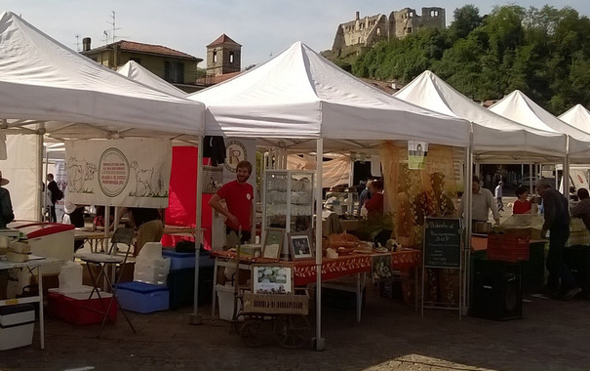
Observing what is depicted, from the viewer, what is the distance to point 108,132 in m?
9.73

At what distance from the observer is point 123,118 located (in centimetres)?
600

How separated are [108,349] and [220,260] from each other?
1.44 m

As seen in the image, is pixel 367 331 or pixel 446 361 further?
pixel 367 331

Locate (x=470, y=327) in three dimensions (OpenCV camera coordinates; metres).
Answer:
(1.90, 1.53, 7.38)

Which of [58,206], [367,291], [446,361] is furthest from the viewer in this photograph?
[58,206]

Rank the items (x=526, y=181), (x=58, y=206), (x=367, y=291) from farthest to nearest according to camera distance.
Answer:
(x=526, y=181) > (x=58, y=206) > (x=367, y=291)

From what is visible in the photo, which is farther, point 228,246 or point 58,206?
point 58,206

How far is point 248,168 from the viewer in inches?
290

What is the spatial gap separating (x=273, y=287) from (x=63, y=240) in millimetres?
3093

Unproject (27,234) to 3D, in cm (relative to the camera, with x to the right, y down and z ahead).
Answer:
(-296, 55, 763)

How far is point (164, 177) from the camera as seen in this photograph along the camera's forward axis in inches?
322

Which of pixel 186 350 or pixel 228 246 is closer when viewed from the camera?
pixel 186 350

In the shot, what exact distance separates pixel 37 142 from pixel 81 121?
4.77m

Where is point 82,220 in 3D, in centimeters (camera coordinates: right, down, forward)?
(-400, 65, 1297)

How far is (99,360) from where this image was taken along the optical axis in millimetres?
5647

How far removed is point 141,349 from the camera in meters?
6.03

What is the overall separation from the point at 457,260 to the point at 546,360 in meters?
1.80

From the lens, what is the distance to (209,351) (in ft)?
19.7

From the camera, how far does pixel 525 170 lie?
52242 millimetres

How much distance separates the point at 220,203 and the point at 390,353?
2589 millimetres

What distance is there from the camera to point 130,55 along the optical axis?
61636 millimetres

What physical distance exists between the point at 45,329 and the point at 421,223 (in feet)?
14.0
